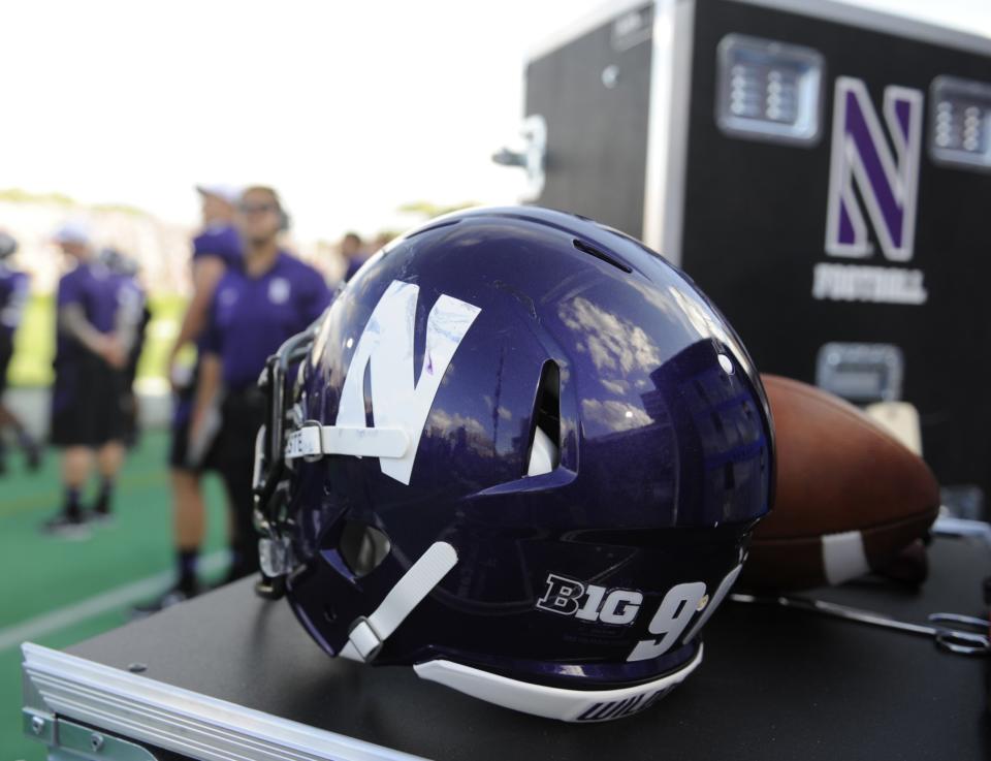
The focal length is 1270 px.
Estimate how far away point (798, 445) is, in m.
0.858
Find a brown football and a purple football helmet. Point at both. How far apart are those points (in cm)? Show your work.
Brown football: at (835, 493), depth ≈ 84.8 cm
Purple football helmet: at (516, 464), depth ≈ 70.8 cm
Gap across the image ≈ 21.8 cm
Depth gap = 84.8 - 70.8 = 14.0 cm
Straight-line distance = sqrt(gap across the image^2 + depth gap^2) = sqrt(21.8^2 + 14.0^2) = 25.9 cm
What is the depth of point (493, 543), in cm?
71.4
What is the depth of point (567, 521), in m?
0.700
